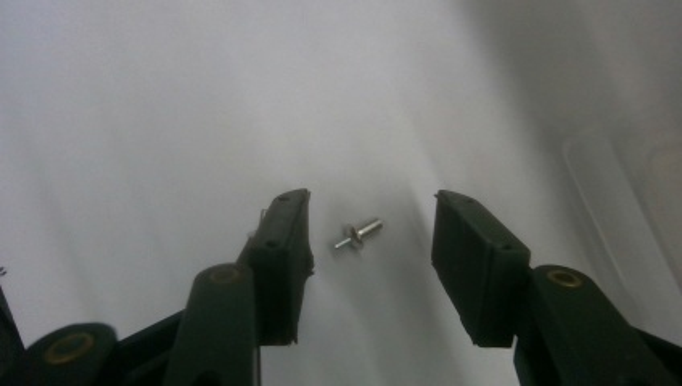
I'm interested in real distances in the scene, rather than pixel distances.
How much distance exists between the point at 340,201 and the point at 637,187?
0.334 ft

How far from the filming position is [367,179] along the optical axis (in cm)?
11.8

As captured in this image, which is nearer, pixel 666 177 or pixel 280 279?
pixel 280 279

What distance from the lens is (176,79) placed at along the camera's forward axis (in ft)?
0.391

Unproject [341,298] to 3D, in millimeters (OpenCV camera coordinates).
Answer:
(1, 35, 116)

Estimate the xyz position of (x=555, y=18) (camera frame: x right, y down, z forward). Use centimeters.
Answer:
(7.5, -6.1, 12.1)

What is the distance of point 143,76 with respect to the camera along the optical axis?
119mm

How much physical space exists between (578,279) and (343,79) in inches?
3.49

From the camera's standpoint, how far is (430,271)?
0.117 meters

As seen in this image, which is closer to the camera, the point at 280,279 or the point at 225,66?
the point at 280,279

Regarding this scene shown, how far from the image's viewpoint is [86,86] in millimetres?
119

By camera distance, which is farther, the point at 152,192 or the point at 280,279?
the point at 152,192

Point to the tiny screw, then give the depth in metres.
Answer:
(361, 232), 0.117 metres

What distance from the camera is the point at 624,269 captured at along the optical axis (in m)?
0.117

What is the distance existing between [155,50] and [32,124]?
4.9 cm

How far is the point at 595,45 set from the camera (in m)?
0.120

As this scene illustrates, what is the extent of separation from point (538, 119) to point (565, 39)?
0.099 feet

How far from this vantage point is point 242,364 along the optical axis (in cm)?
5.0
